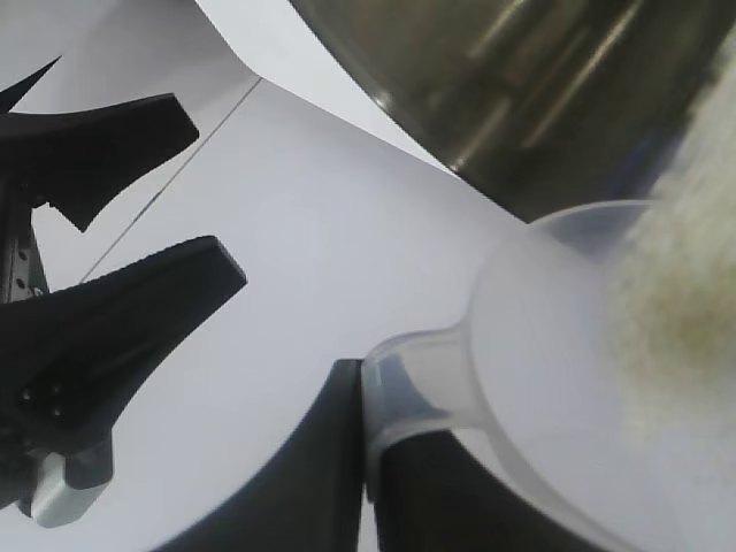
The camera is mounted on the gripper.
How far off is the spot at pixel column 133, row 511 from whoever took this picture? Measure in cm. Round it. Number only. 55
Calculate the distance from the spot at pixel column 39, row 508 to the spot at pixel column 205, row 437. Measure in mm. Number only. 354
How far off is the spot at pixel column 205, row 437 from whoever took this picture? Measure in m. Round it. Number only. 0.57
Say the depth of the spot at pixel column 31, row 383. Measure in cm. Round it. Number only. 16
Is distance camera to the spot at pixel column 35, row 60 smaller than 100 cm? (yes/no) yes
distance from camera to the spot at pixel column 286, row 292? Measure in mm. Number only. 612
